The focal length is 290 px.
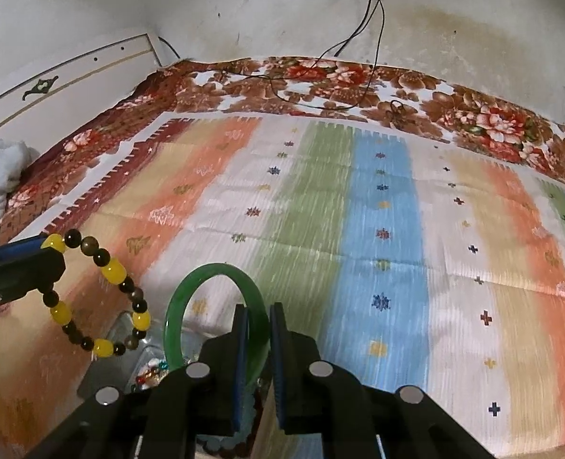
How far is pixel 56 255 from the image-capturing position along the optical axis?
0.107m

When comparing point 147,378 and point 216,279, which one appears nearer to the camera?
point 147,378

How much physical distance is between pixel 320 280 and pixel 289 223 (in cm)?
10.5

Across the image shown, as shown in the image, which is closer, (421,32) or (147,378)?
(147,378)

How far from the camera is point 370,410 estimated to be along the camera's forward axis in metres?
0.060

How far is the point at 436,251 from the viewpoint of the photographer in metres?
0.363

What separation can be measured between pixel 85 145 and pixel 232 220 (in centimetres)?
54.4

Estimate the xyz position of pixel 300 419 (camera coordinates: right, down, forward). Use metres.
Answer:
(0.006, 0.049, 0.064)

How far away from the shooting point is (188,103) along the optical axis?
79.8cm

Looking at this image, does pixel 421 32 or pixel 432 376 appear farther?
pixel 421 32

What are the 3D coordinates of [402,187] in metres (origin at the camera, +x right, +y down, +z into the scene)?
(0.208, -0.074, 0.475)

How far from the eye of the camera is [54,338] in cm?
24.5

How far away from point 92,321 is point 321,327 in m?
0.258

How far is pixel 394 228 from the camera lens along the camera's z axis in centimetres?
40.0

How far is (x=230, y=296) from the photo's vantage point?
0.313 meters

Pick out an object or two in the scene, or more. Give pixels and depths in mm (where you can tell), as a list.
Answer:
- green bangle (176, 307)
- box (110, 372): 195 mm
- striped cloth (378, 231): 396 mm
- floral bedsheet (474, 116): 704 mm

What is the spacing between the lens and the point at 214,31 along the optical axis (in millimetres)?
974

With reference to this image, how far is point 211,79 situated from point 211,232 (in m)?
0.734
